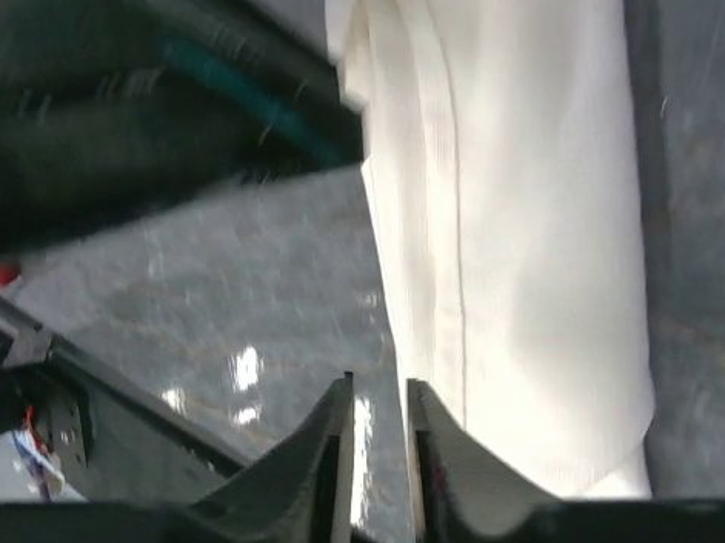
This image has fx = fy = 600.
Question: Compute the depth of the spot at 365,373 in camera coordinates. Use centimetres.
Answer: 24.7 centimetres.

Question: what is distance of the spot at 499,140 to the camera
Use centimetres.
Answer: 18.6 centimetres.

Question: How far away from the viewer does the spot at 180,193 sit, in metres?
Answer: 0.121 metres.

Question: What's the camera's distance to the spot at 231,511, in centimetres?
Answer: 7.1 centimetres.

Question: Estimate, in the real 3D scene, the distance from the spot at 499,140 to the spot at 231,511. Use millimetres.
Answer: 146 millimetres.

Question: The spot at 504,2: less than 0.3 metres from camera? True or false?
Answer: True.

